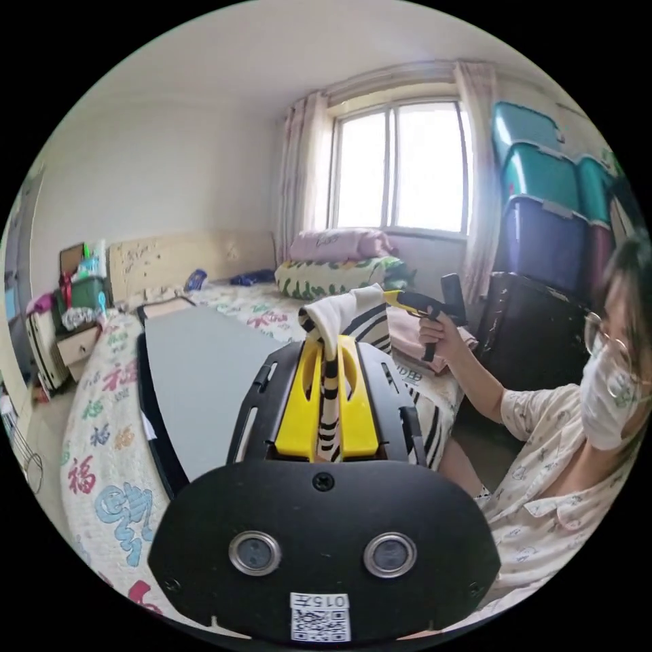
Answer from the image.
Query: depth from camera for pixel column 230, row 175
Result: 165.9 cm.
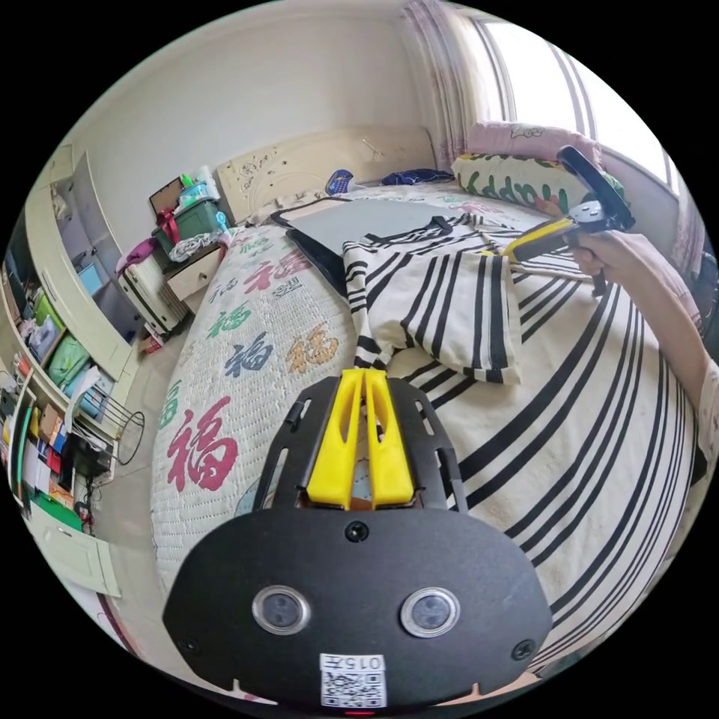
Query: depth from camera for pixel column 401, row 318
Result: 22.7 cm.
